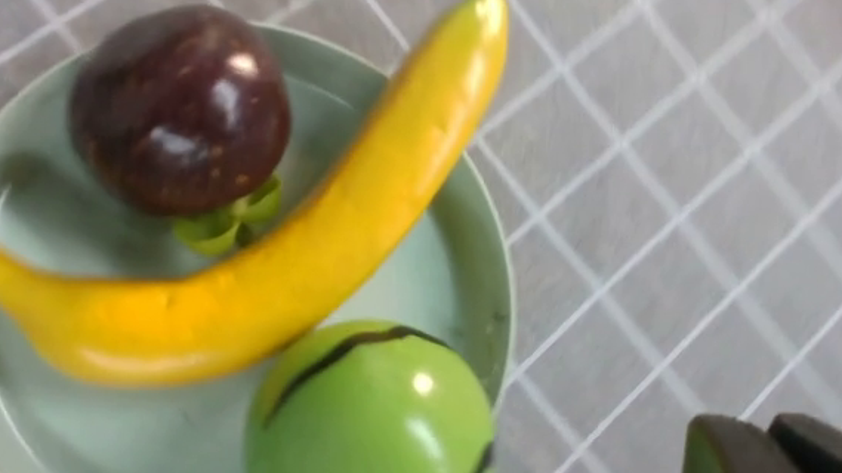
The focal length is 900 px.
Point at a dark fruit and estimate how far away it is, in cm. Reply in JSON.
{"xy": [178, 110], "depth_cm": 25.5}
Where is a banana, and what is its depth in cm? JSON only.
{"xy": [204, 324], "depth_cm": 26.7}
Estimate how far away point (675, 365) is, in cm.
34.9
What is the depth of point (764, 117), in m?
0.372
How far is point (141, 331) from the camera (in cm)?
26.2
